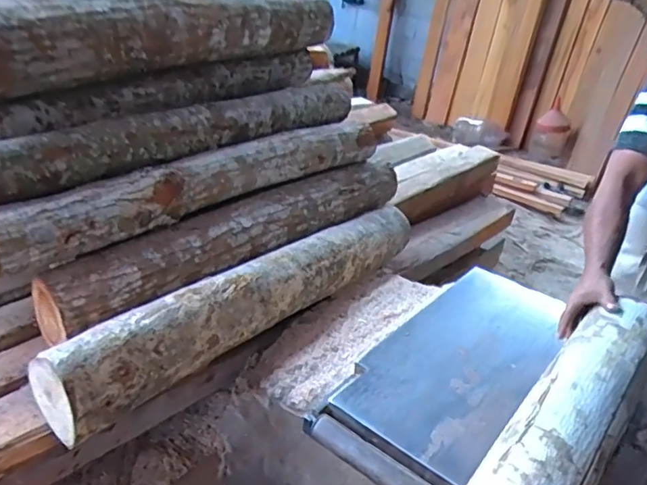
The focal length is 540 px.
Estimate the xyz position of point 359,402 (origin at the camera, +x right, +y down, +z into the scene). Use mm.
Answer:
(63, 284, 948)

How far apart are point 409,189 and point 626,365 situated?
48.49 inches

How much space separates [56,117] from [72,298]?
0.40m

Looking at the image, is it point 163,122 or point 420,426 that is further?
point 163,122

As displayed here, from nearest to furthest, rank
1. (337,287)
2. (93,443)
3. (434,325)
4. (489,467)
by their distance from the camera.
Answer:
(489,467) → (93,443) → (434,325) → (337,287)

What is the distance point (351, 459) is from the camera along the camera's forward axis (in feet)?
2.84

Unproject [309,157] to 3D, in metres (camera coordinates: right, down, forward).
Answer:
(-0.041, -0.236, 1.522)

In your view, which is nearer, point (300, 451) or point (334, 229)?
point (300, 451)

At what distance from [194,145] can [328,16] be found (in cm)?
69.3

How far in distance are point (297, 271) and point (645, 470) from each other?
76.7cm

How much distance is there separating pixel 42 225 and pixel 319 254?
0.62 meters

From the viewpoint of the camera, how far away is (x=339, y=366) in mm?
1170

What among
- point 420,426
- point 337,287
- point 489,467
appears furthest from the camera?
point 337,287

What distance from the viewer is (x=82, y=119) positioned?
1200 mm

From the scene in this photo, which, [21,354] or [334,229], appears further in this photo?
[334,229]

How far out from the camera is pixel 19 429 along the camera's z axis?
37.12 inches

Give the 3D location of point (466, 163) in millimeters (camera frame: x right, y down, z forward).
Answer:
(607, -337, 2364)

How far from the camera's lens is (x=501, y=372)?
3.452ft

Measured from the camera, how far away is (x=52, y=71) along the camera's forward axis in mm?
1081

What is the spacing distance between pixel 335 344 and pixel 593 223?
24.39 inches

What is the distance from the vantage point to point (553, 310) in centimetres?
125.6

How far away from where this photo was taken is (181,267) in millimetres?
1185

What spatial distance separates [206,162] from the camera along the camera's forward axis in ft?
4.20
